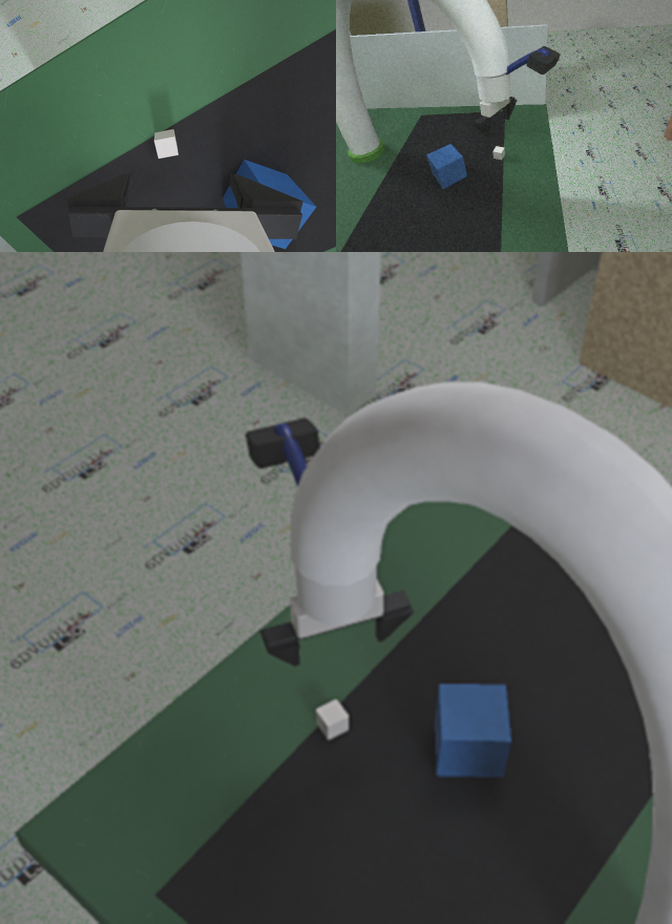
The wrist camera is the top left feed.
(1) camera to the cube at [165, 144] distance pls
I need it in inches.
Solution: Looks like 9.9 inches.
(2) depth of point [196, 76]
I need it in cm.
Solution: Point [196, 76] sits about 25.1 centimetres away.
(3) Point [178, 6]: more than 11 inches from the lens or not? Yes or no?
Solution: No.
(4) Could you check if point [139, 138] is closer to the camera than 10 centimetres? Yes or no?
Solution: No.
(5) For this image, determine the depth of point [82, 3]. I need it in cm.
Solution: About 84.0 centimetres.
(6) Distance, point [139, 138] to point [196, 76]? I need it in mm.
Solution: It comes to 98 millimetres.
